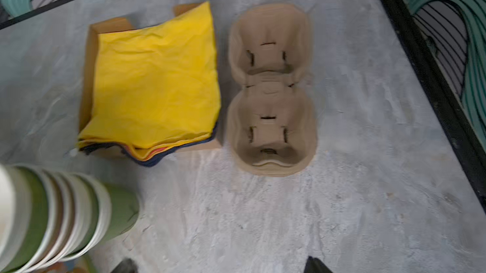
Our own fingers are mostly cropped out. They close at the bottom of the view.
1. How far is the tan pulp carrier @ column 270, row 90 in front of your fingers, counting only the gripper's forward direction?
23.6 centimeters forward.
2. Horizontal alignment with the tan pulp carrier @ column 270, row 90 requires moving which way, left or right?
It's right for the tan pulp carrier @ column 270, row 90.
